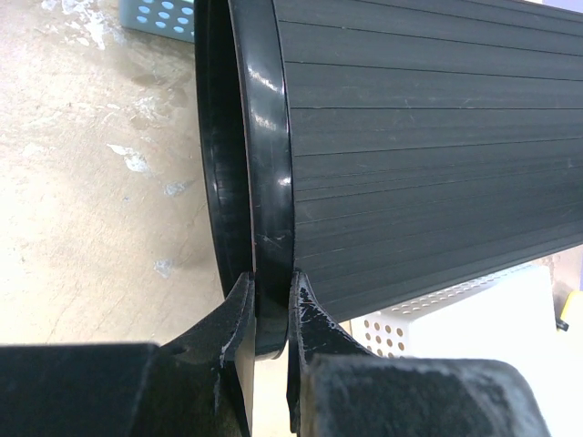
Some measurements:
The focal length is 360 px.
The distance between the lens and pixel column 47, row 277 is 268 mm.
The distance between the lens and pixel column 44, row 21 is 271 mm.
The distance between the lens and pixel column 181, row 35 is 312 mm.
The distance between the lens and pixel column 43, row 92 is 270 mm.
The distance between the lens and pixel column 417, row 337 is 344 mm.
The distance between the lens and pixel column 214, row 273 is 332 mm.
